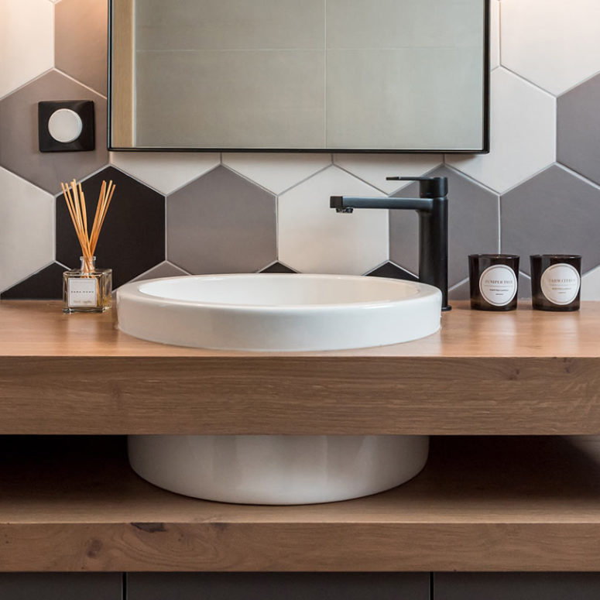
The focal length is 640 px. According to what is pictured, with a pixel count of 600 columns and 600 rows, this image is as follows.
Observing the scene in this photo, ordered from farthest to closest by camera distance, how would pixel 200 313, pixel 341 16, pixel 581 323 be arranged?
pixel 341 16 → pixel 581 323 → pixel 200 313

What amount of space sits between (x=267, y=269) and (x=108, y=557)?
663mm

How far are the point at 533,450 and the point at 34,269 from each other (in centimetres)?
101

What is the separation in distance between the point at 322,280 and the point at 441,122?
40 cm

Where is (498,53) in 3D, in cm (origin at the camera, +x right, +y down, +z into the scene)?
(40, -49, 128)

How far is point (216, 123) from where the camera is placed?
127cm

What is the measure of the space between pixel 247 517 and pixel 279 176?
72 cm

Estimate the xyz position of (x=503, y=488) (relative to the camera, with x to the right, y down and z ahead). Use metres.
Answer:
(0.29, 0.27, 0.92)

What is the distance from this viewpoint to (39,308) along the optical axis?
1.18 metres

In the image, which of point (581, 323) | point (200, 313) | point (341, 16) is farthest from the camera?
point (341, 16)

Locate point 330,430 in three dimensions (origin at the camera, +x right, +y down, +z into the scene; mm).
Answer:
(37, 157, 769)

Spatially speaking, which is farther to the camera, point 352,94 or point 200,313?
point 352,94

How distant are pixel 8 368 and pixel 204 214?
0.62 meters

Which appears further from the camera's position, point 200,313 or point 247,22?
point 247,22

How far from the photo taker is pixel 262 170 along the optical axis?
130cm

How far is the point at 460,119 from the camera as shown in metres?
1.27

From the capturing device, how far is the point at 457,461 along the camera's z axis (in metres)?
1.03

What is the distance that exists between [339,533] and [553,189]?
0.85m

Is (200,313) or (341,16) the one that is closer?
(200,313)

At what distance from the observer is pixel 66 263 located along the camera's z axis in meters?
1.31

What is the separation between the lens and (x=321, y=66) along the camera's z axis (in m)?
1.26

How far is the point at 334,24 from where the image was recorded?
1255 millimetres

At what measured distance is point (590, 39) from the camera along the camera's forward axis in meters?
1.28
